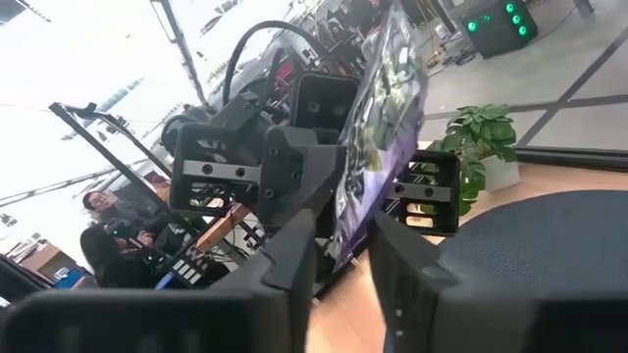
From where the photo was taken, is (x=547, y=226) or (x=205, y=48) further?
(x=205, y=48)

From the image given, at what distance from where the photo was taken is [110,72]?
3472 millimetres

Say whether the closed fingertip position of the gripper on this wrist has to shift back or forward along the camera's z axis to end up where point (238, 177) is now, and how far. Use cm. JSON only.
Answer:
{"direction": "forward", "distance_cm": 9.0}

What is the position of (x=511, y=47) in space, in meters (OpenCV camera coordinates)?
(1.966, -1.276, 3.118)

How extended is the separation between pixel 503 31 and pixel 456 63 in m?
0.89

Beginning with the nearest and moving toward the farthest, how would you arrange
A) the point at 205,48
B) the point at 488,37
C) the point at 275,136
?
the point at 275,136
the point at 488,37
the point at 205,48

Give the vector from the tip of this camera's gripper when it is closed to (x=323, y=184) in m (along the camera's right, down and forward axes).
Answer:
(-0.006, -0.014, 0.044)

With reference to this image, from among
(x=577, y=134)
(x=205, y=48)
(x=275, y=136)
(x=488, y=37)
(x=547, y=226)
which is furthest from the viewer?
(x=205, y=48)

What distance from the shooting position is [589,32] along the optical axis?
244.7cm

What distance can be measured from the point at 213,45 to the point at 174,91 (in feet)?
2.38

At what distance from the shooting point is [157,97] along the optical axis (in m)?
3.65

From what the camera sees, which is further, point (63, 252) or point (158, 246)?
point (63, 252)

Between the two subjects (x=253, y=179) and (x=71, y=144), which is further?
(x=71, y=144)

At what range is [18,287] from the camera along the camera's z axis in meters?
0.48

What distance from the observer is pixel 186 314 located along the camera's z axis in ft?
0.11

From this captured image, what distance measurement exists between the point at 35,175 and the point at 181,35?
213.4cm

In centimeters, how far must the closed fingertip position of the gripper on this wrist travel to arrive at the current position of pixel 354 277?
52.0

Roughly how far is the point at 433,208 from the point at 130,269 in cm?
203.2

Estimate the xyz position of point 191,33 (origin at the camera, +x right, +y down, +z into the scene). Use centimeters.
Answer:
(-142.1, -167.2, 370.5)

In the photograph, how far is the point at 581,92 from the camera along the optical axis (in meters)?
1.99

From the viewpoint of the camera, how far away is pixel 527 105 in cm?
226.2

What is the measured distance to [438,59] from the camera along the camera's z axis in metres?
4.11

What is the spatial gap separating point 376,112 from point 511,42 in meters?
3.78

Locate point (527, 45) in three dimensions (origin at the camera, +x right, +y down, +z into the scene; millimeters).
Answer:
(2051, -1252, 3012)

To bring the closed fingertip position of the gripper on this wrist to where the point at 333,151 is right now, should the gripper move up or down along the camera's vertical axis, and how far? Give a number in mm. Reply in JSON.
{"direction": "up", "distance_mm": 30}

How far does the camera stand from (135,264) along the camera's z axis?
6.023 ft

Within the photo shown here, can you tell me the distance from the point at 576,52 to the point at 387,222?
312.0 centimetres
